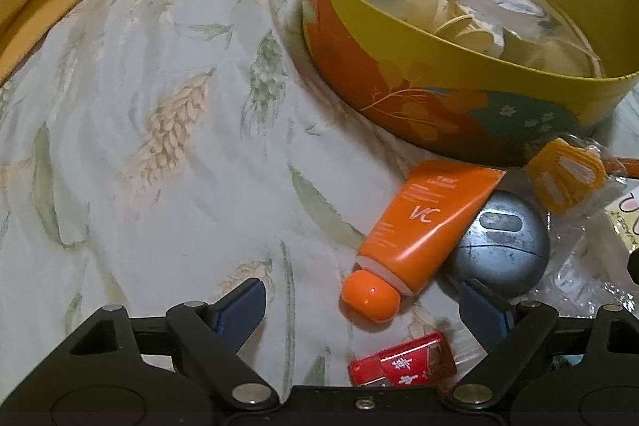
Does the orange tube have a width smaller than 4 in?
yep
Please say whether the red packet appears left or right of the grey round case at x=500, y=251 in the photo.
left
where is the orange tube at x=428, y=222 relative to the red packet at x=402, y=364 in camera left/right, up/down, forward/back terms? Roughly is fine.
right: 1 in / up: 3 in / forward: 1 in
